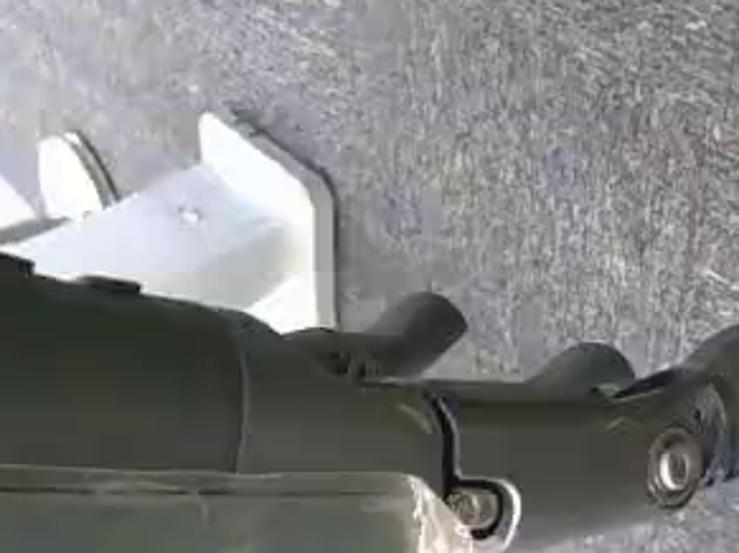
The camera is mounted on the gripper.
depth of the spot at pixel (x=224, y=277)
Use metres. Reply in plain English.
Its depth is about 1.28 m.
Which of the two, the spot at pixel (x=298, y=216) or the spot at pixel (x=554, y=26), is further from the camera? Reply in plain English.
The spot at pixel (x=298, y=216) is the farther one.
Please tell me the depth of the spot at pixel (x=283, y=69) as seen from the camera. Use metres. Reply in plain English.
Roughly 1.27 m.
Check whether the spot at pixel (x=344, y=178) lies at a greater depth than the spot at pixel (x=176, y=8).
No
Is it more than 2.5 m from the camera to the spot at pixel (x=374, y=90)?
No
